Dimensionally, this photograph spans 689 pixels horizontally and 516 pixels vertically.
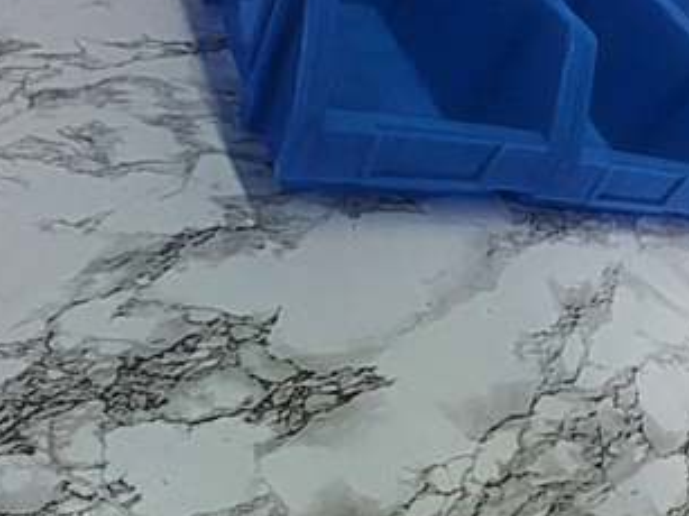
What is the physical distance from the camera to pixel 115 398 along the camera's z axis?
0.273 metres

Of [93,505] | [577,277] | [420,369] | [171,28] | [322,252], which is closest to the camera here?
[93,505]

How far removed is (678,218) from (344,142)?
30.0cm

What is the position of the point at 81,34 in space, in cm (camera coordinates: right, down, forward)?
(-15.6, -13.6, 42.6)

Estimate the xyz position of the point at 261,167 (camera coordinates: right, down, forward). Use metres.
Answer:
(-0.043, -0.047, 0.392)

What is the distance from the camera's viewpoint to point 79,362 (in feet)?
0.912

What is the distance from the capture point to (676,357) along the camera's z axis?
40.4 centimetres

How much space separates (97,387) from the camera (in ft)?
0.896

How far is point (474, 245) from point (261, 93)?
13.9cm

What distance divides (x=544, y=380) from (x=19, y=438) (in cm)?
23.9

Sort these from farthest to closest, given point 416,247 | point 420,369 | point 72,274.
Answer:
1. point 416,247
2. point 420,369
3. point 72,274

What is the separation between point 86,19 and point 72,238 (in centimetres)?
18.8

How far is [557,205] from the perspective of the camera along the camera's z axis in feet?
1.514

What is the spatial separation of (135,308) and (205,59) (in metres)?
0.198

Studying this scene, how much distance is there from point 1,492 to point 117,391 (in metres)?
0.060

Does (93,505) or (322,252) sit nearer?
(93,505)

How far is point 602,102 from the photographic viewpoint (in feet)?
1.806

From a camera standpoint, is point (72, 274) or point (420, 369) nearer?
point (72, 274)

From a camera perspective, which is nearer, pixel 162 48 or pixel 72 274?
pixel 72 274

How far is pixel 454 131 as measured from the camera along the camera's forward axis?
365 millimetres

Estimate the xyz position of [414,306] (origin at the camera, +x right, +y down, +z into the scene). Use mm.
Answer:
(33, 23, 359)

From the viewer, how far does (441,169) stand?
1.238 feet

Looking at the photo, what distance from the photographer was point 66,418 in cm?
26.0
